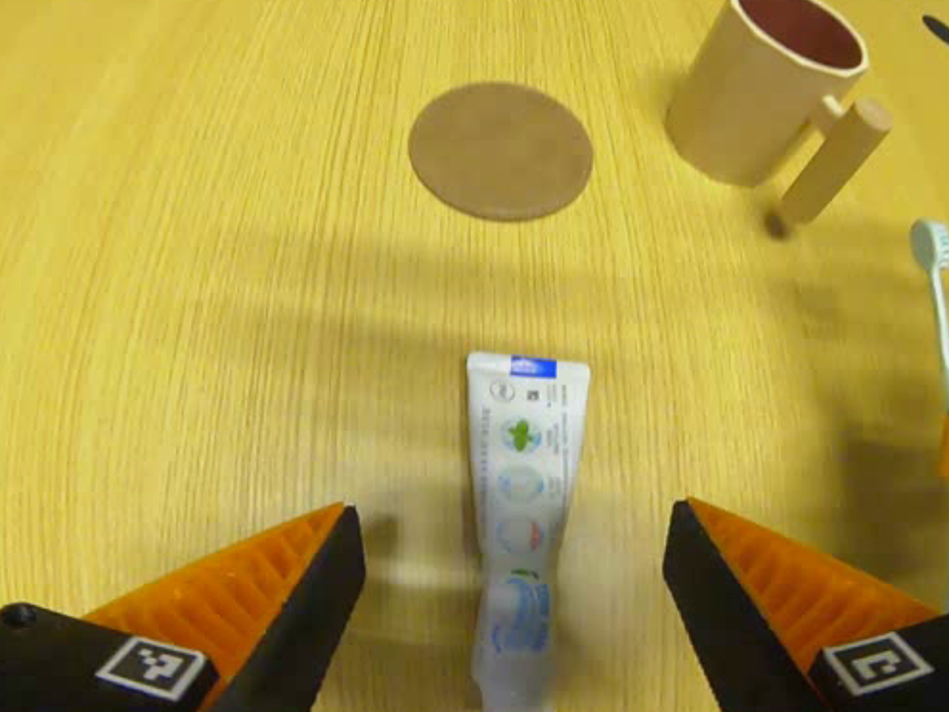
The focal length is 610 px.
Query: What width must the gripper clear to close on the round brown coaster?
Result: Approx. 92 mm
Query: What distance separates the toothpaste from the camera?
Result: Approx. 197 mm
Query: Estimate the camera's range to the tan cup.
Result: Approx. 250 mm
Query: what's the real distance the round wooden desktop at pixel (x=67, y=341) to the tan cup at pixel (x=764, y=83)
Result: Approx. 337 mm
